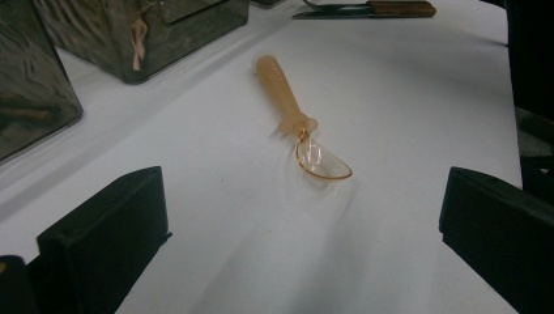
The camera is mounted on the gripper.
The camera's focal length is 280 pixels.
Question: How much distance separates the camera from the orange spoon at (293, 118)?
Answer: 19.1 cm.

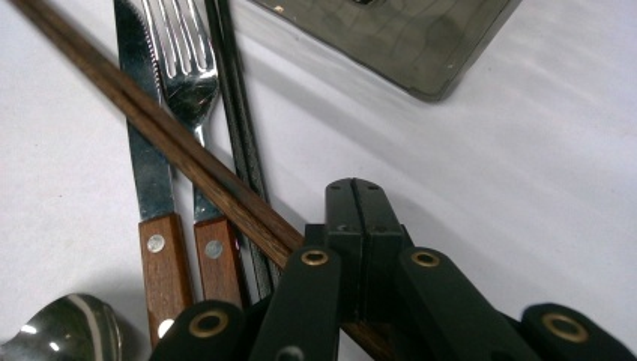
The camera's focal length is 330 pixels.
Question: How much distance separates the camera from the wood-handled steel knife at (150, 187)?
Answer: 11.8 cm.

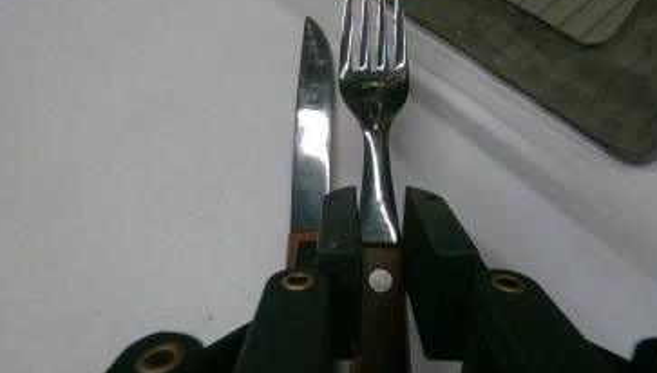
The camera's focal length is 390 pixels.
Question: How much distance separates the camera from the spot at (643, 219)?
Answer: 12.7 cm.

